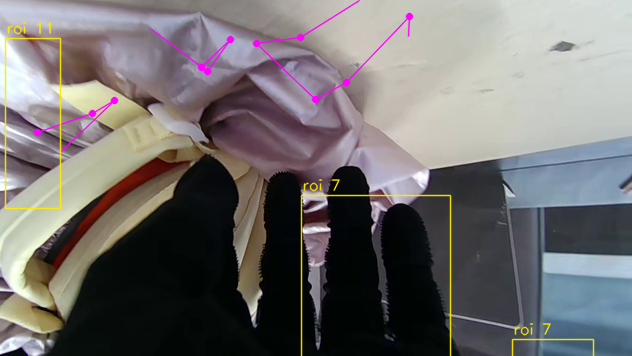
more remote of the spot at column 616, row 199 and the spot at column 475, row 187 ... the spot at column 475, row 187
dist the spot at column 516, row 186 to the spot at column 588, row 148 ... 9 cm
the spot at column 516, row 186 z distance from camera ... 42 cm
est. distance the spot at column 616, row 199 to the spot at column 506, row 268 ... 16 cm
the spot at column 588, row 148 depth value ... 36 cm
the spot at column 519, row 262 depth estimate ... 40 cm
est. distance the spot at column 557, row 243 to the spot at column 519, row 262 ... 5 cm
